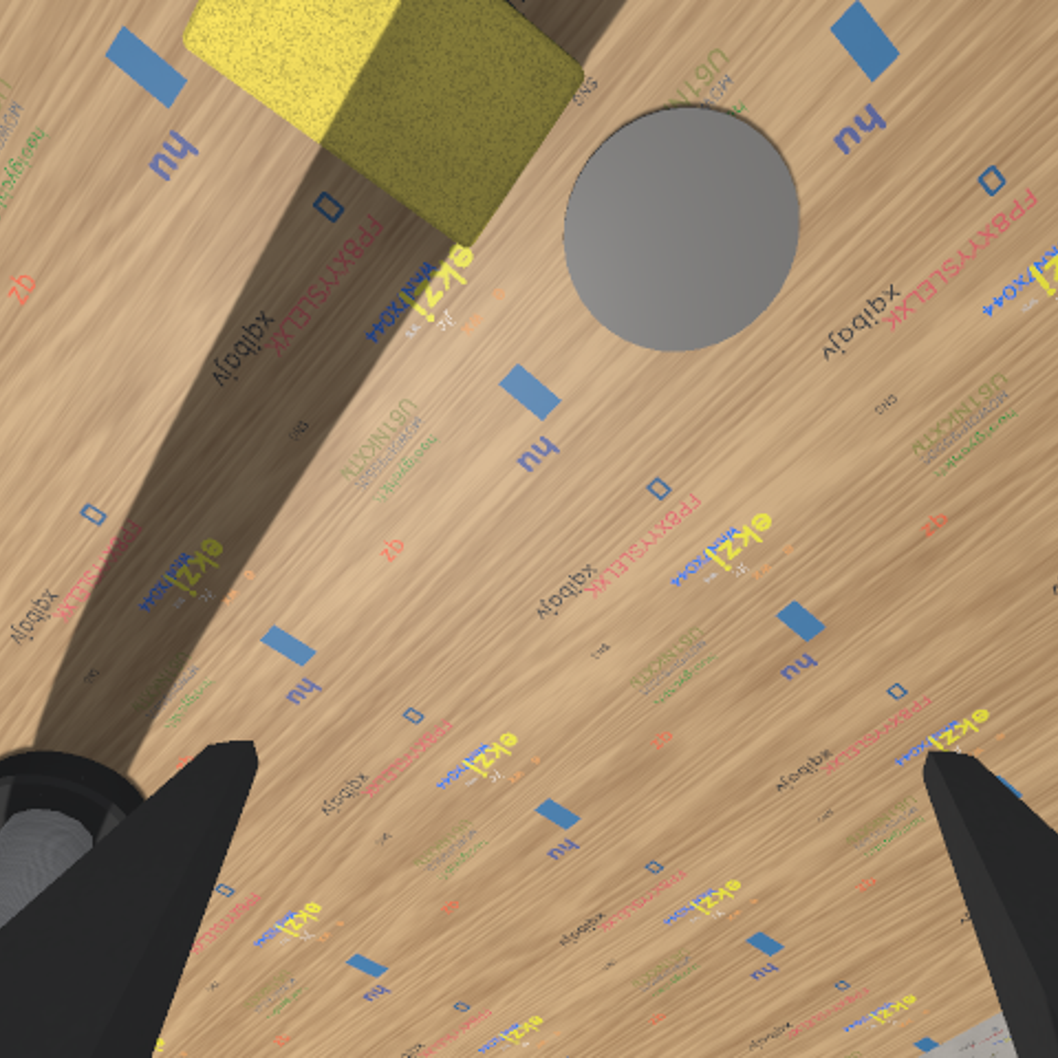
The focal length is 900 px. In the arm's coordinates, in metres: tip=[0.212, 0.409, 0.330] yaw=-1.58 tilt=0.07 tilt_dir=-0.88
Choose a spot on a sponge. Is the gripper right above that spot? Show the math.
Sponge: pixel (402, 91)
Going straight down, the gripper lands at: (556, 214)
Error right in the image ≈ -0.050 m
Error up in the image ≈ 0.045 m
Image right, in the arm's axes = (cos(yaw), sin(yaw)) = (cos(-1.58), sin(-1.58)) = (-0.009, -1.000)
Image up, in the arm's axes = (-sin(yaw), cos(yaw)) = (1.000, -0.009)
Move = error right × image right + error up × image up = -0.050 × (-0.009, -1.000) + 0.045 × (1.000, -0.009) = (0.045, 0.050) m
Goal = tip + move = (0.212, 0.409) + (0.045, 0.050) = (0.257, 0.459) m
Length of the move = √(0.045² + 0.050²) = 0.067 m
Lined up (within 0.02 m)? 0.067 ≥ 0.02, so no
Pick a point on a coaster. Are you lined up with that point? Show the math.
Coaster: pixel (682, 230)
Going straight down, the gripper lands at: (556, 214)
Error right in the image ≈ 0.048 m
Error up in the image ≈ -0.006 m
Image right, in the arm's axes = (cos(yaw), sin(yaw)) = (cos(-1.58), sin(-1.58)) = (-0.009, -1.000)
Image up, in the arm's axes = (-sin(yaw), cos(yaw)) = (1.000, -0.009)
Move = error right × image right + error up × image up = 0.048 × (-0.009, -1.000) + (-0.006) × (1.000, -0.009) = (-0.006, -0.048) m
Goal = tip + move = (0.212, 0.409) + (-0.006, -0.048) = (0.206, 0.361) m
Length of the move = √((-0.006)² + (-0.048)²) = 0.048 m
Lined up (within 0.02 m)? 0.048 ≥ 0.02, so no
